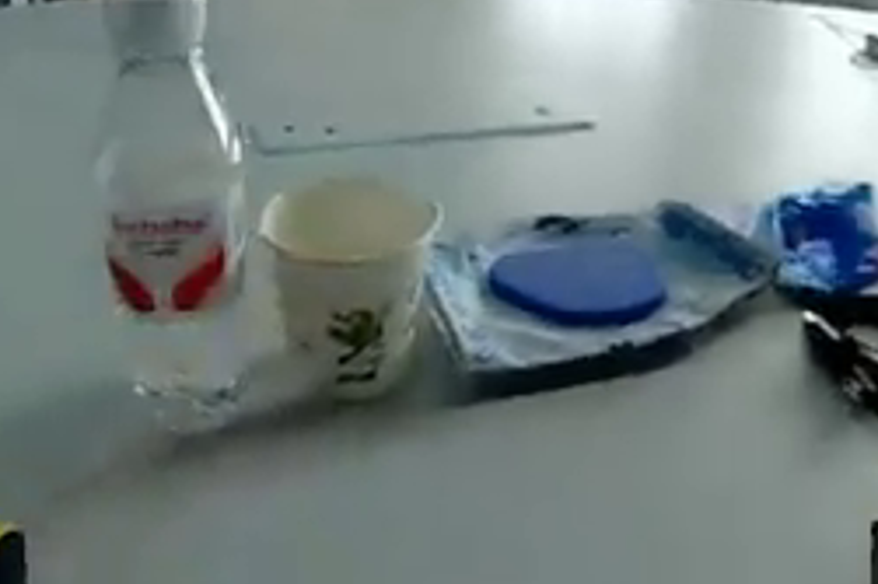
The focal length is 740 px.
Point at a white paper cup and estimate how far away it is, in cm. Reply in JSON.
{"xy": [341, 295], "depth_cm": 28.2}
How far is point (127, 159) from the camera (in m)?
0.235
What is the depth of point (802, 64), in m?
0.964
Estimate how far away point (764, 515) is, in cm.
27.2
